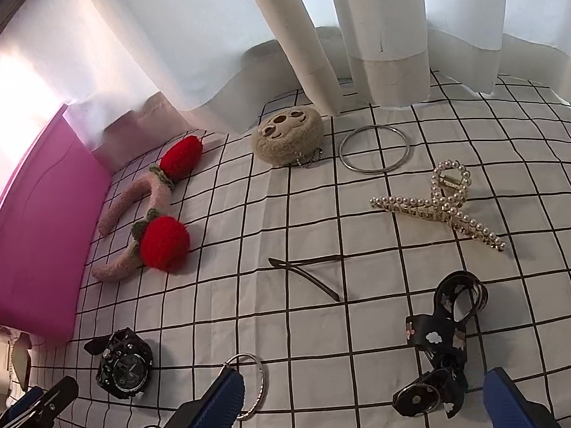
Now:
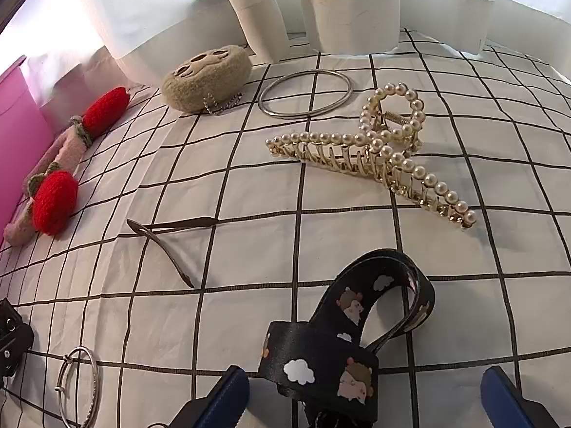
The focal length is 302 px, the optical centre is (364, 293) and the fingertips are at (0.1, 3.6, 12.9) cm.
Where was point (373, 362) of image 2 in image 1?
[464, 330]
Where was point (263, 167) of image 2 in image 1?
[365, 215]
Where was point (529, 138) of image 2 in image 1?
[537, 174]
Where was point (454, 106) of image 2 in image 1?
[483, 154]
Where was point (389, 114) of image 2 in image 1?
[447, 177]
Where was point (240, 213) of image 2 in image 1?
[359, 250]
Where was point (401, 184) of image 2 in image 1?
[460, 226]
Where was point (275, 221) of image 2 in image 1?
[385, 254]
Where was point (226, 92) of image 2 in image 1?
[311, 149]
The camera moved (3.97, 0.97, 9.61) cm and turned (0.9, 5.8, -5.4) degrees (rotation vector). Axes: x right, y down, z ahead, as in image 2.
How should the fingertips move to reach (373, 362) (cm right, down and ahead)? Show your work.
Same point in image 1: (464, 330)
Lens distortion: too large to triangulate
Estimated depth ≈ 9.7 cm
Right of the camera = (x − centre x) × depth / focal length = (373 − 364) × 9.7 / 302 = 0.3 cm
Down from the camera = (y − centre y) × depth / focal length = (362 − 293) × 9.7 / 302 = 2.2 cm
From the fingertips = (right, down, depth) − fingertips = (0.3, 2.2, 9.7) − (0.1, 3.6, 12.9) = (0.2, -1.4, -3.2) cm
Is that point where the fingertips would close? no
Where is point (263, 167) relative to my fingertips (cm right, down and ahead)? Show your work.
Same point in image 1: (365, 215)
Lens distortion: too large to triangulate
Estimated depth ≈ 15.6 cm
Right of the camera ≈ -5.8 cm
Down from the camera ≈ -7.2 cm
From the fingertips = (right, down, depth) − fingertips = (-5.8, -7.2, 15.6) − (0.1, 3.6, 12.9) = (-5.9, -10.8, 2.7) cm
Is that point where the fingertips would close? no
